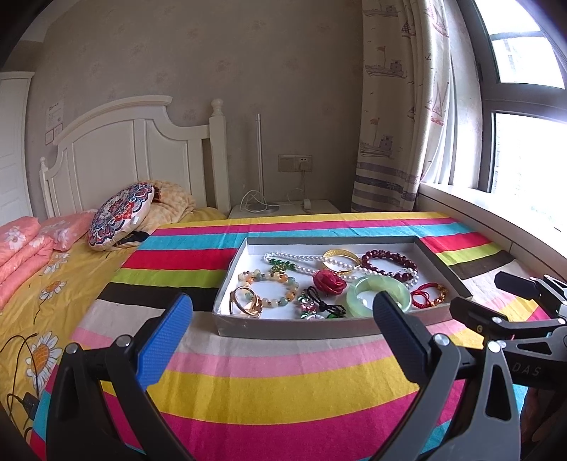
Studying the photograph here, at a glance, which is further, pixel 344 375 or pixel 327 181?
pixel 327 181

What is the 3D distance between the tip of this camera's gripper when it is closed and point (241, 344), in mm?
102

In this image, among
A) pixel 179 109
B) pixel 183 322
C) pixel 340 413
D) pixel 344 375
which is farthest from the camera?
pixel 179 109

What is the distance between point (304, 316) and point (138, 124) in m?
1.216

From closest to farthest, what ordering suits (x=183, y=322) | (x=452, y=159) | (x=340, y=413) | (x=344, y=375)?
(x=183, y=322)
(x=340, y=413)
(x=344, y=375)
(x=452, y=159)

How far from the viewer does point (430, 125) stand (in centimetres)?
53.5

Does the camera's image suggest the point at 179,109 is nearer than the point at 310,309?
No

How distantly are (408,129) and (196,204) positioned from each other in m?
1.044

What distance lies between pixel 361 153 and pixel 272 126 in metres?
0.456

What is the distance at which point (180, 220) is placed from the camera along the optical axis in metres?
0.909

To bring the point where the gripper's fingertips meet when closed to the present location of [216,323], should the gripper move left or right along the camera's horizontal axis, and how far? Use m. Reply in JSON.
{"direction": "left", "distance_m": 0.063}

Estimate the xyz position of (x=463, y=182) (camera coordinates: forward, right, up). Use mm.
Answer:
(670, 763, 216)

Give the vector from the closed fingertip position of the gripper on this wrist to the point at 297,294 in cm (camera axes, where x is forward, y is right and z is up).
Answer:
(12.5, 1.8, -3.8)

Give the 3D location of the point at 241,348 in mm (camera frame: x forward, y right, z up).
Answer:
(186, -40, -110)

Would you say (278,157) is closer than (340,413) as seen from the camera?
No

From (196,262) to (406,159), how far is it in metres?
0.786

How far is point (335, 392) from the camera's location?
140 mm

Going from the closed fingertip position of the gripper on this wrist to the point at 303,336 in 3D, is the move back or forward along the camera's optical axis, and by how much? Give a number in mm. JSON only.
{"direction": "forward", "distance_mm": 61}

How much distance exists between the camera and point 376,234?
0.411 meters

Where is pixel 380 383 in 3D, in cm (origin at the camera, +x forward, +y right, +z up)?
(14.0, 8.3, -12.8)

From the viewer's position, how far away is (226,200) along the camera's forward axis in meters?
1.079

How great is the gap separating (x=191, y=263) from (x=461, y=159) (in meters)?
0.984

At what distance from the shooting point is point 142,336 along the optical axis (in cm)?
6.6

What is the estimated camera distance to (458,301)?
116mm

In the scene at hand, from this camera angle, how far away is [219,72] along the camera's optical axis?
85.3 cm

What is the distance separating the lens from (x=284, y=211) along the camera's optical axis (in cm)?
100.6

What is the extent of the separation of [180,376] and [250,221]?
1.233 ft
